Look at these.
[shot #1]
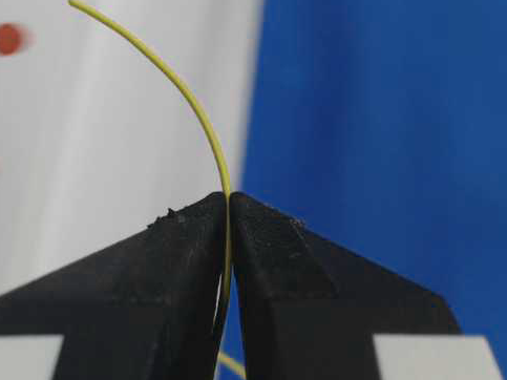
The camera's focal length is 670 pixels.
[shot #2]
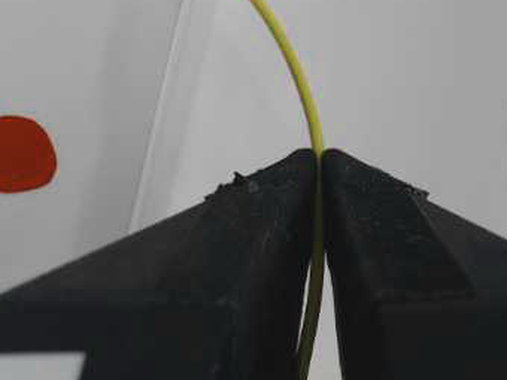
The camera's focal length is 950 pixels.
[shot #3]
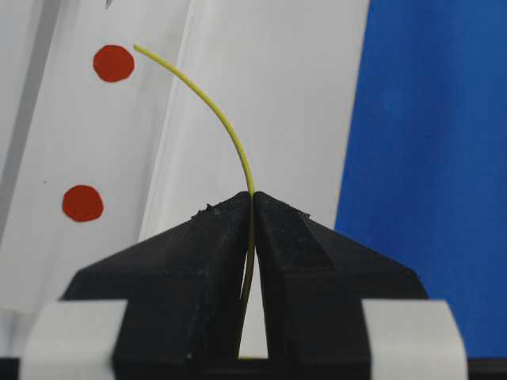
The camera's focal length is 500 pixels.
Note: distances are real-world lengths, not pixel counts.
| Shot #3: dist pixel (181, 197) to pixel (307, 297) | 167 mm |
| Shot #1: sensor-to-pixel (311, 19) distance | 347 mm |
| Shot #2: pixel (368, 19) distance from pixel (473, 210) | 50 mm |
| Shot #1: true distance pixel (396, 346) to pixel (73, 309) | 35 mm |
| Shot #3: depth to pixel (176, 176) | 234 mm |
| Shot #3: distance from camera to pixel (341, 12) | 249 mm |
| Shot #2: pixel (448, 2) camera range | 213 mm |
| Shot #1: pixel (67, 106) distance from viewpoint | 298 mm |
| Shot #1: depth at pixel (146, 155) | 304 mm |
